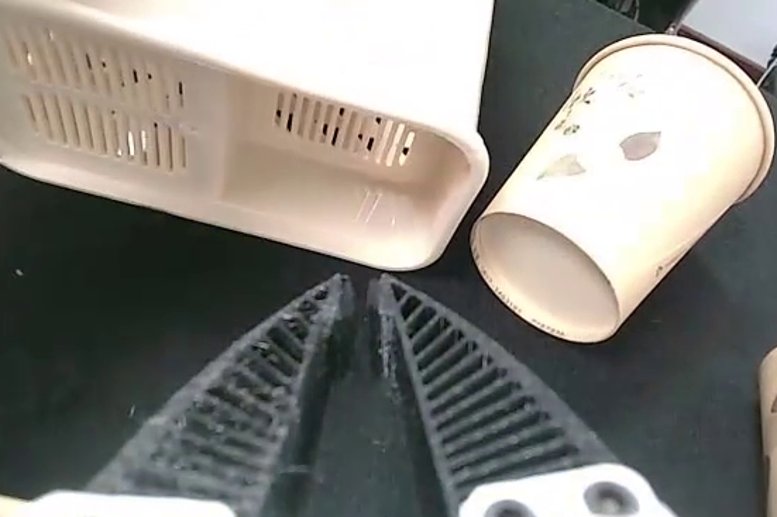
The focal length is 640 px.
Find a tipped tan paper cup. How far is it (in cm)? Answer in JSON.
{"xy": [626, 207], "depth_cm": 18.7}
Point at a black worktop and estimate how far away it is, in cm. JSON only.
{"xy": [88, 293], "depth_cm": 18.7}
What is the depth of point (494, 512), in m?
0.079
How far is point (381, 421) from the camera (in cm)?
18.9
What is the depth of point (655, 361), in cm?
22.9
